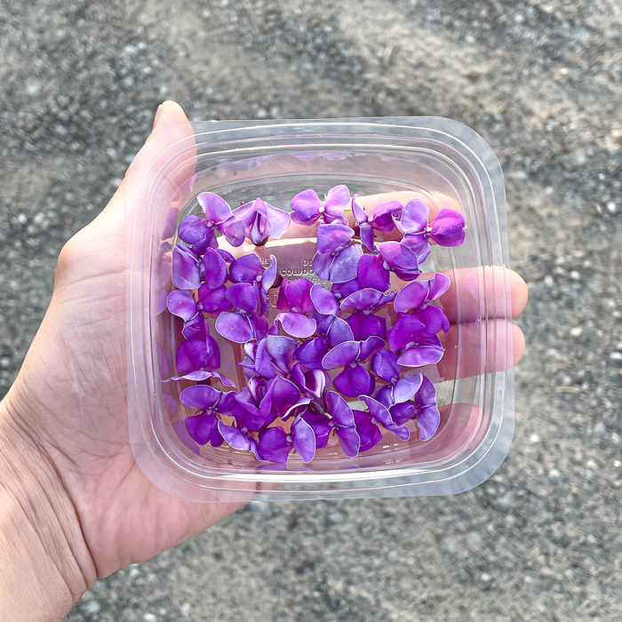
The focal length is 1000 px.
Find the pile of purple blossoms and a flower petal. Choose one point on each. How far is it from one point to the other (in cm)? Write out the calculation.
Pile of purple blossoms: at (311, 324), depth ≈ 33.8 cm
Flower petal: at (303, 439), depth ≈ 32.8 cm
Offset across the image ≈ 3.7 cm
Depth offset = 33.8 - 32.8 = 1.0 cm
Total distance = √(offset across the image² + depth offset²) = √(3.7² + 1.0²) = 3.8 cm
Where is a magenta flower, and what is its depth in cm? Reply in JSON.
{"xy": [432, 231], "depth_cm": 34.0}
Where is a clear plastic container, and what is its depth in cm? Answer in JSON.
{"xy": [276, 181], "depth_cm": 36.7}
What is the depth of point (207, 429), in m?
0.339
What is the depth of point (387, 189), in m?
0.372
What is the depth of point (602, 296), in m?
0.415
